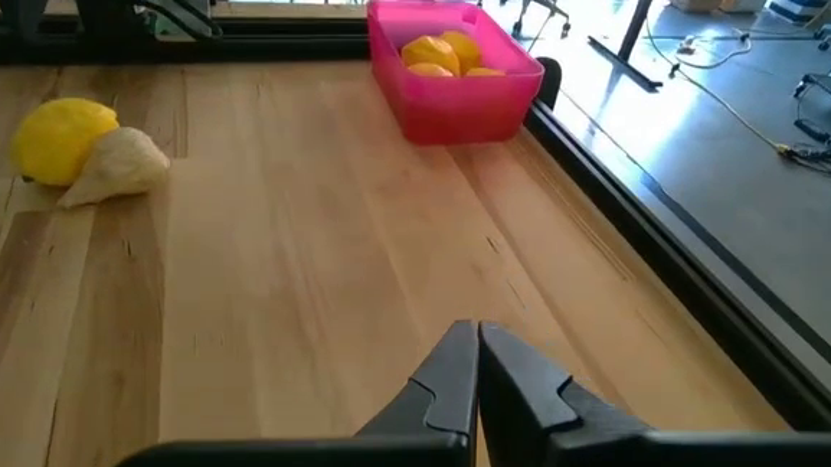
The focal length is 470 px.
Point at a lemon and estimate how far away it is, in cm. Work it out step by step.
Location: (61, 129)
Endpoints: (28, 176), (88, 101)
Apparent size = √((88 − 28)² + (176 − 101)²) = 96 px
Actual size ≈ 6.2 cm
Distance from the camera = focal length × actual size ÷ apparent size = 470 × 6.2 ÷ 96 = 30.4 cm
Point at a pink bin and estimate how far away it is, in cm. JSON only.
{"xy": [454, 110], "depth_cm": 39.6}
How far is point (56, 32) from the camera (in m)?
0.448
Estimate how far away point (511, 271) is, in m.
0.320
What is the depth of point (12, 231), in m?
0.285
